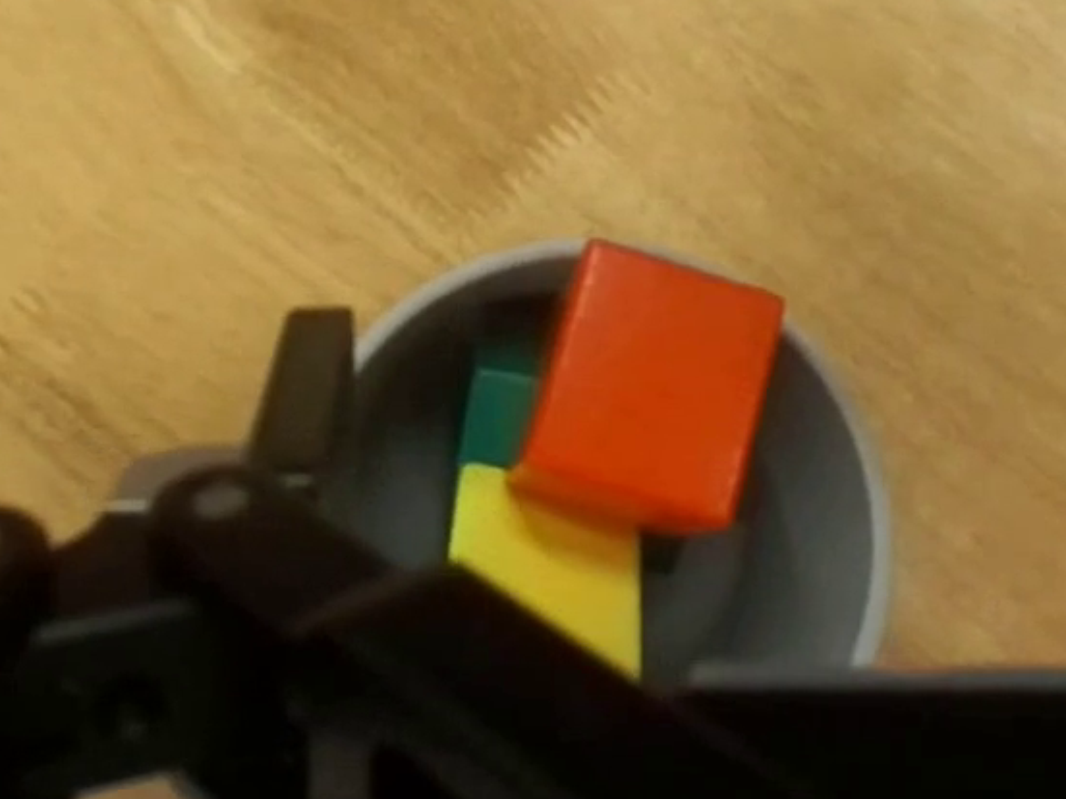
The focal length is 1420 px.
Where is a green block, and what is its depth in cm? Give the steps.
Pixel: (499, 415)
Edges: (485, 466), (511, 338)
Apparent size = √((511 - 485)² + (466 - 338)²) = 131 px
Physical size ≈ 2.1 cm
Distance = focal length · physical size / apparent size = 1420 · 2.1 / 131 = 22.8 cm
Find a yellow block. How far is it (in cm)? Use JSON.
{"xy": [553, 558], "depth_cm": 20.2}
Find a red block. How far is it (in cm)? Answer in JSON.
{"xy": [659, 390], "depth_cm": 19.8}
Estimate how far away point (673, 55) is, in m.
0.267
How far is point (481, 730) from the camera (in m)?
0.083
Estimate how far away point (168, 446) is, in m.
0.255
